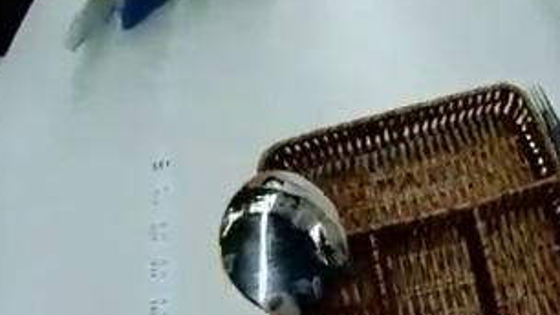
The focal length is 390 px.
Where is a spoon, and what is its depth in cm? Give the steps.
Location: (282, 235)
Edges: (237, 288), (332, 203)
Span in the image = √((332 − 237)² + (288 − 203)²) = 127 px
True span ≈ 4.7 cm
Distance = focal length × true span ÷ span in the image = 390 × 4.7 ÷ 127 = 14.4 cm
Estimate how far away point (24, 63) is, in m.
0.751
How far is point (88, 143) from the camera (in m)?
0.521
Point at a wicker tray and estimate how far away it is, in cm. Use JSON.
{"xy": [474, 290], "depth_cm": 27.7}
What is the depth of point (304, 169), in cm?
37.3
